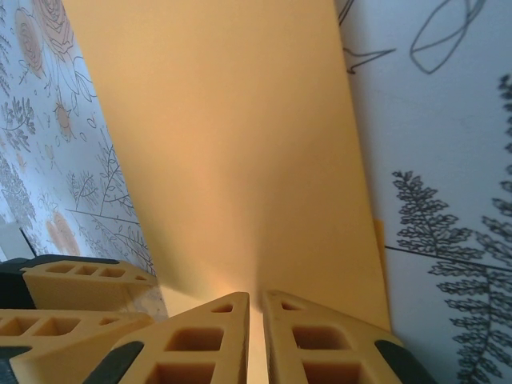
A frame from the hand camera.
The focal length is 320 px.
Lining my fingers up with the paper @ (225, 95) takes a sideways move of 0.008 meters to the left.
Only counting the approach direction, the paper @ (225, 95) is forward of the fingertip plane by 0.008 meters.
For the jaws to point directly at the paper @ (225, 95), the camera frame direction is up.
